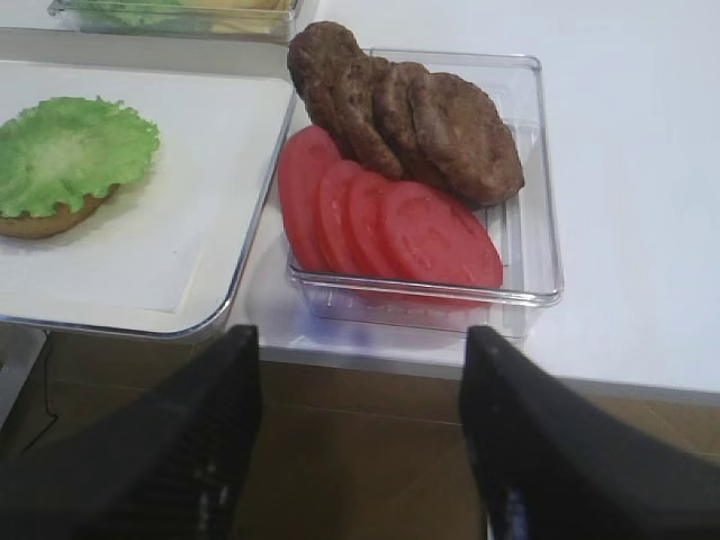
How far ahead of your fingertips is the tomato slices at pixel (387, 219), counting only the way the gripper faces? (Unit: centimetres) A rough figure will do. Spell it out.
Sixteen centimetres.

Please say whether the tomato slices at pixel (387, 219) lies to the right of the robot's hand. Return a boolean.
True

